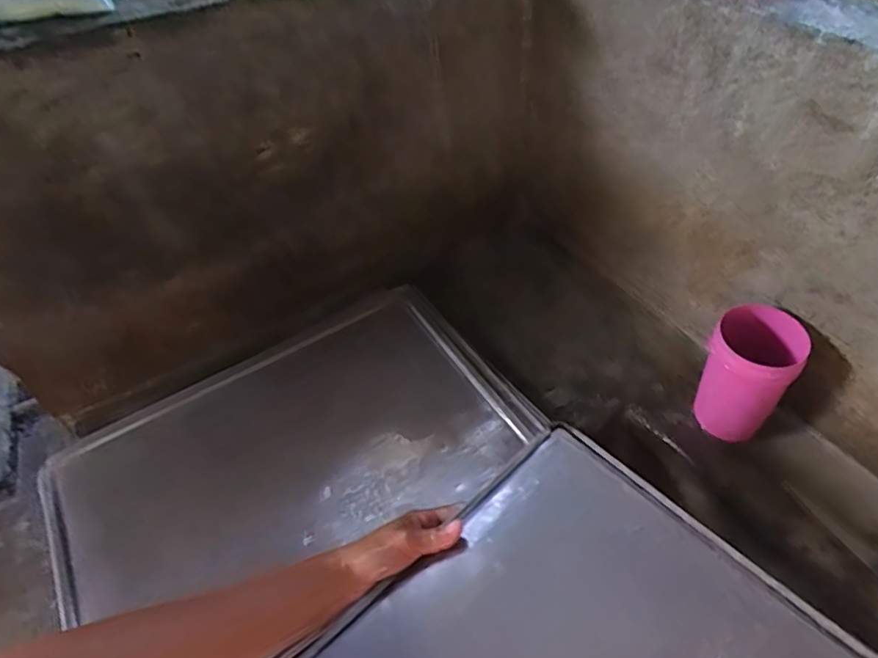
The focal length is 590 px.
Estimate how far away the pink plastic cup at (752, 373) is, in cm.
62.9
